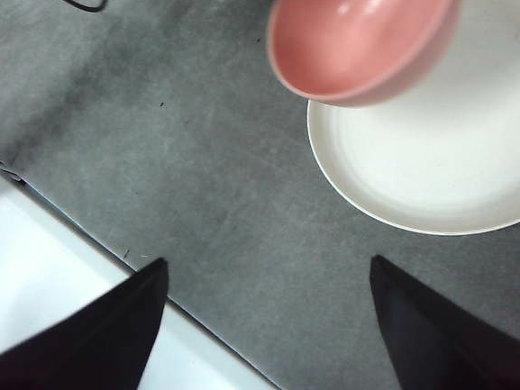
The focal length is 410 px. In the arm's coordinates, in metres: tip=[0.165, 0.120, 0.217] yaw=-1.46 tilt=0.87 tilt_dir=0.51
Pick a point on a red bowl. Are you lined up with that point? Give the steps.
Red bowl: at (360, 31)
Spot straight below the gripper: (380, 316)
Gap right in the picture ≈ 0.018 m (measured in the arm's xy plane; from this camera angle, the point appears left of the landing spot)
Gap up in the picture ≈ 0.187 m
Picture right, in the arm's axes = (cos(yaw), sin(yaw)) = (cos(-1.46), sin(-1.46)) = (0.111, -0.994)
Picture up, in the arm's axes = (-sin(yaw), cos(yaw)) = (0.994, 0.111)
Move = gap right * picture right + gap up * picture up = 0.018 * (0.111, -0.994) + 0.187 * (0.994, 0.111) = (0.188, 0.003) m
Goal = tip + move = (0.165, 0.120) + (0.188, 0.003) = (0.353, 0.123) m
Length of the move = sqrt(0.188^2 + 0.003^2) = 0.188 m
Lined up (within 0.02 m)? 0.188 >= 0.02, so no
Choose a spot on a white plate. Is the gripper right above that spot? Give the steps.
White plate: at (441, 148)
Spot straight below the gripper: (380, 316)
Gap right in the picture ≈ 0.057 m
Gap up in the picture ≈ 0.117 m
Picture right, in the arm's axes = (cos(yaw), sin(yaw)) = (cos(-1.46), sin(-1.46)) = (0.111, -0.994)
Picture up, in the arm's axes = (-sin(yaw), cos(yaw)) = (0.994, 0.111)
Move = gap right * picture right + gap up * picture up = 0.057 * (0.111, -0.994) + 0.117 * (0.994, 0.111) = (0.123, -0.044) m
Goal = tip + move = (0.165, 0.120) + (0.123, -0.044) = (0.288, 0.076) m
Length of the move = sqrt(0.123^2 + (-0.044)^2) = 0.131 m
Lined up (within 0.02 m)? 0.131 >= 0.02, so no
